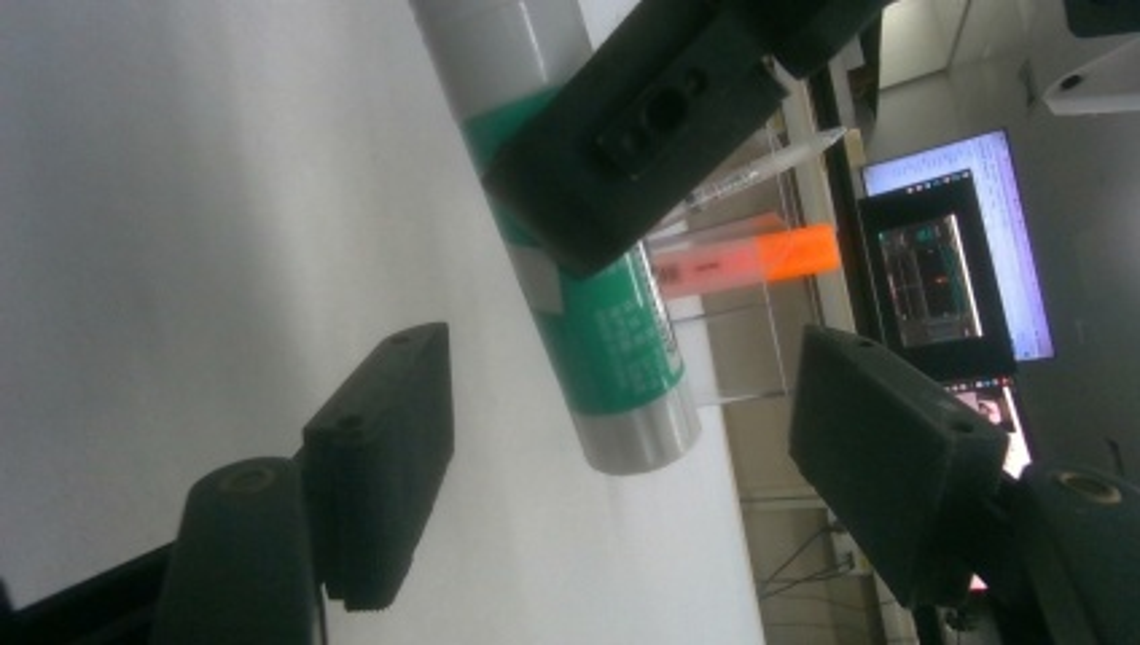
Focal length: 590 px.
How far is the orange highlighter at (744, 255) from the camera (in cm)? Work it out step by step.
Actual size ≈ 2.0 cm
Edge pixels: (742, 240), (749, 283)
Size in pixels = √((749 − 742)² + (283 − 240)²) = 44 px
Distance from the camera = focal length × actual size / size in pixels = 590 × 2.0 / 44 = 26.8 cm
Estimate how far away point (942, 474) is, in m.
0.068
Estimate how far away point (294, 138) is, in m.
0.158
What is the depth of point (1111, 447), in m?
3.231
